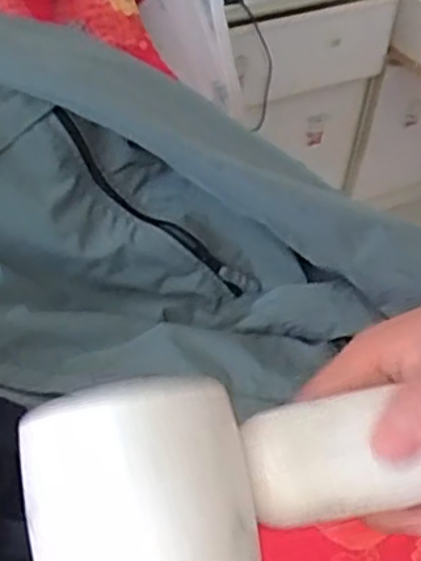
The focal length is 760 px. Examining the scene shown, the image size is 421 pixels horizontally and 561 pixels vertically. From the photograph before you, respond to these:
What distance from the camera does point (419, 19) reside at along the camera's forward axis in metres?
1.304

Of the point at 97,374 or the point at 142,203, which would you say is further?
the point at 142,203

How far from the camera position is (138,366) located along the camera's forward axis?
547 millimetres

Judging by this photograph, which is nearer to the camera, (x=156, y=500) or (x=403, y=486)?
(x=156, y=500)

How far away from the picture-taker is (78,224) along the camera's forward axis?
59.3cm

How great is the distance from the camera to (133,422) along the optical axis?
0.696 ft

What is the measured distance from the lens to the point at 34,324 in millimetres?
577

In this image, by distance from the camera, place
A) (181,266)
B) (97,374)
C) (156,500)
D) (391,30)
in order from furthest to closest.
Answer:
(391,30), (181,266), (97,374), (156,500)

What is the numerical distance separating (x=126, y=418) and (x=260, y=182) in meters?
0.404

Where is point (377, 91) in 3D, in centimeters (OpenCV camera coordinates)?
(29.0, -33.0, 134.4)

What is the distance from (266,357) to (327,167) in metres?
0.870

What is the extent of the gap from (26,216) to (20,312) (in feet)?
0.245

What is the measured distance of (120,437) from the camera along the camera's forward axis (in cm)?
21.1

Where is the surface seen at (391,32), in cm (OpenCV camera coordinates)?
(30.0, -41.2, 128.2)

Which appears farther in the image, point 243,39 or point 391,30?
point 391,30

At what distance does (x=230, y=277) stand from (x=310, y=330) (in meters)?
0.079

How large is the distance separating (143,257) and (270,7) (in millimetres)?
669

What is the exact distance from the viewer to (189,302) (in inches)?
24.54

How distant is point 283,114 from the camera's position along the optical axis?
4.060 ft

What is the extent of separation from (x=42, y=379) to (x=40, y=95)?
216mm

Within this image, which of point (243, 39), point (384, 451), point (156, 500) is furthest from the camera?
point (243, 39)

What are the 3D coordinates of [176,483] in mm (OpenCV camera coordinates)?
(-10, 57, 212)

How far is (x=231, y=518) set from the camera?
0.217 m
